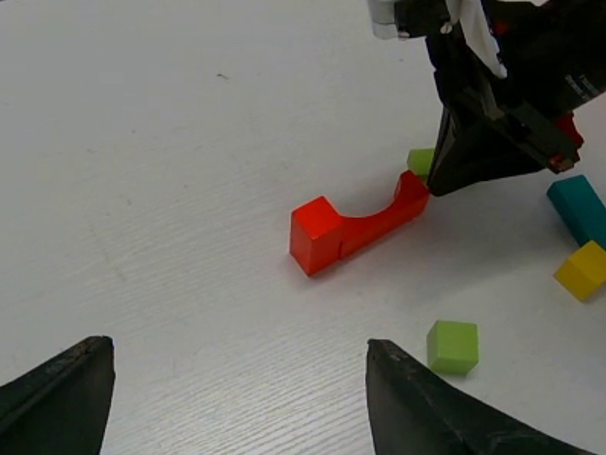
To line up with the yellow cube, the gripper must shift right.
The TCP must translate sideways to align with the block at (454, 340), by 124 millimetres to the right.
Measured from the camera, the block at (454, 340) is 364 millimetres away.
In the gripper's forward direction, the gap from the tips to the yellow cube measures 173 millimetres.
